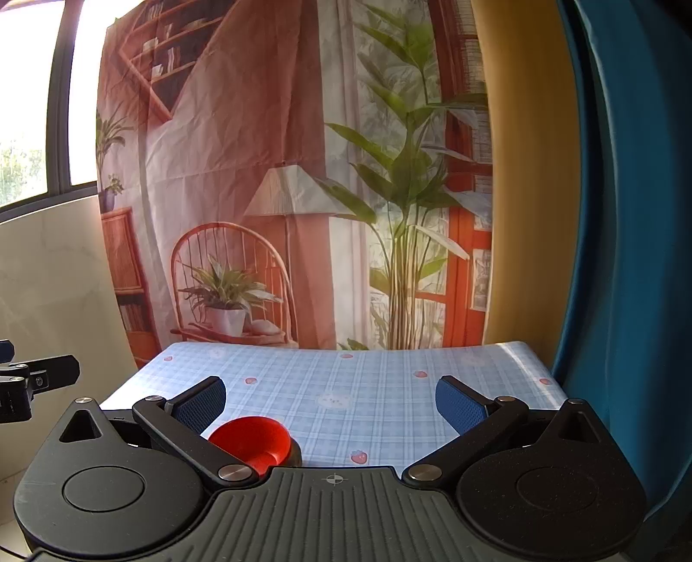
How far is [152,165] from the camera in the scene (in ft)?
2.73

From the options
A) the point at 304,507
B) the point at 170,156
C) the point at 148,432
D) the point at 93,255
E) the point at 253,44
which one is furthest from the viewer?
the point at 93,255

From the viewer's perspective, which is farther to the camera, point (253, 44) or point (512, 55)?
point (253, 44)

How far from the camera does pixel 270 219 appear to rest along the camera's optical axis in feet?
2.66

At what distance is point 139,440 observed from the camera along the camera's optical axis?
73mm

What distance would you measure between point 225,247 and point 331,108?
47.0 cm

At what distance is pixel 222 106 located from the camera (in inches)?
28.54

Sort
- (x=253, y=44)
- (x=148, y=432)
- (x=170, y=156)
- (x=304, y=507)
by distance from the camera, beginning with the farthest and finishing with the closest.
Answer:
(x=170, y=156)
(x=253, y=44)
(x=148, y=432)
(x=304, y=507)

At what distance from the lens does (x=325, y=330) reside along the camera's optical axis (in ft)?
2.96

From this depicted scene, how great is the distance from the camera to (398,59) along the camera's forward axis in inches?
23.38

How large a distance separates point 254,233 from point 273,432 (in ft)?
1.83

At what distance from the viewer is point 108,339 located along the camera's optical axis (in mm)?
1161

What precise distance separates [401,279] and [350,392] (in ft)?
1.04

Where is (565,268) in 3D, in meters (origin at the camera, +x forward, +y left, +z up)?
(0.702, -0.623, 0.091)

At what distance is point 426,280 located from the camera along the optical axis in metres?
0.77

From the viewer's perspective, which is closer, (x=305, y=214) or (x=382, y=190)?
(x=382, y=190)

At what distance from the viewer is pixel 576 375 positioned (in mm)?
510

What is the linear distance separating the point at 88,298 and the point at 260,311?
826 mm

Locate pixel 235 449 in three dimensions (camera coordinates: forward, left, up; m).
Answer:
(0.429, 0.144, -0.218)

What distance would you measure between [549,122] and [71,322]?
178.1 cm

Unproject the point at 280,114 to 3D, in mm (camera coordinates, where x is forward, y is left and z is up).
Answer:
(705, 130, 469)

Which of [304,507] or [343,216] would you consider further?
[343,216]

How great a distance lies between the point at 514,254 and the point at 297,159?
0.59 meters
